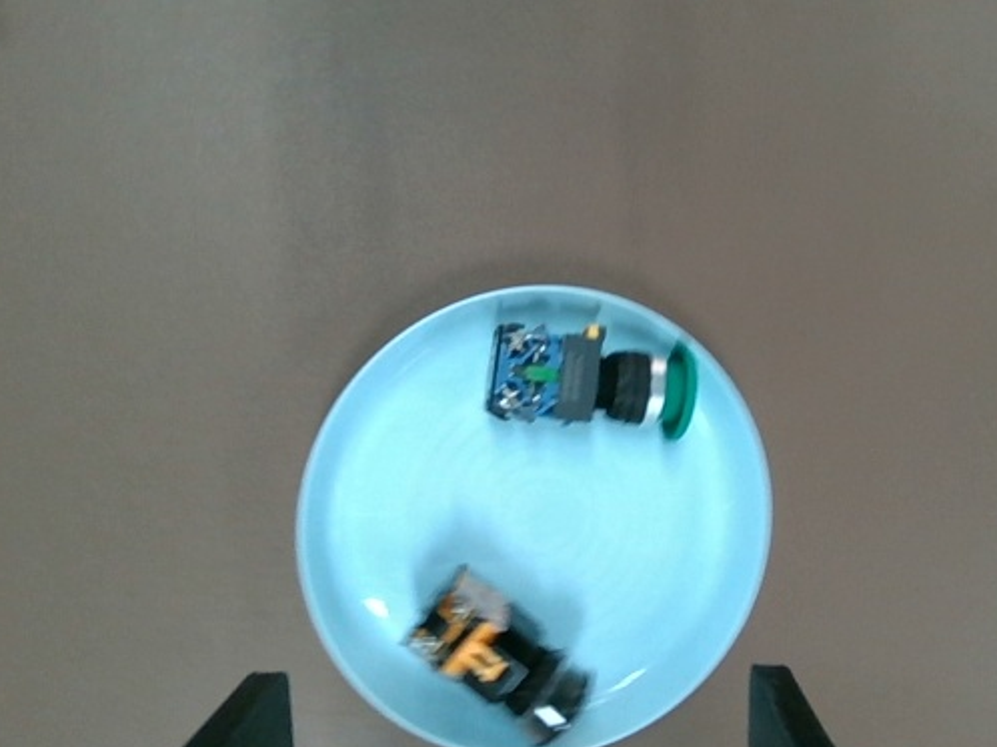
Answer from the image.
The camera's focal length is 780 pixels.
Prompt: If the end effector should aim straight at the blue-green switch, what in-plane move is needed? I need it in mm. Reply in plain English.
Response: 13 millimeters right and 56 millimeters up to line up with the blue-green switch.

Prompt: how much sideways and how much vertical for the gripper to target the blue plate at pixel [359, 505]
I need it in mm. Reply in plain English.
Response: 72 millimeters left and 7 millimeters up should do it.

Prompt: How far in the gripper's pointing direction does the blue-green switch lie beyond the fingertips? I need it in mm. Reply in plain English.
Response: Approx. 125 millimeters.

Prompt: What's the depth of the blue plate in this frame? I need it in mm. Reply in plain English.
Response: Somewhere near 296 millimeters.

